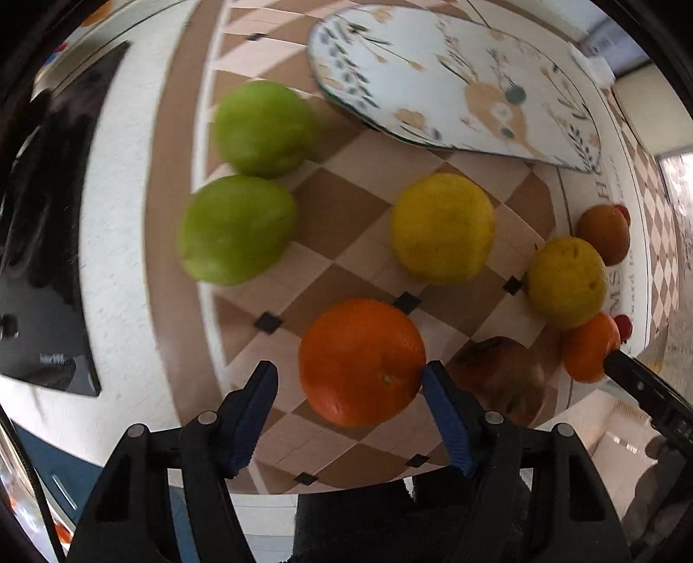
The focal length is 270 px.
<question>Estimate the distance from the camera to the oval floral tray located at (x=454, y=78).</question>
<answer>approx. 14.3cm</answer>
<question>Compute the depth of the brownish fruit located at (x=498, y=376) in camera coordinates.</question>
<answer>approx. 11.6cm</answer>
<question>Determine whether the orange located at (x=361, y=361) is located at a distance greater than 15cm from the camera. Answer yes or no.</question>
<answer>no</answer>
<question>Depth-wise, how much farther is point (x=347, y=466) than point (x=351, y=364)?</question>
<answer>approx. 5.9cm</answer>
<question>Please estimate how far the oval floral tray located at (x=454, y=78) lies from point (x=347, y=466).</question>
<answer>approx. 30.3cm</answer>
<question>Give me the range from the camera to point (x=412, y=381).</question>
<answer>approx. 10.9cm</answer>
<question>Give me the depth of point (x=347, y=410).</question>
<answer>approx. 10.2cm</answer>
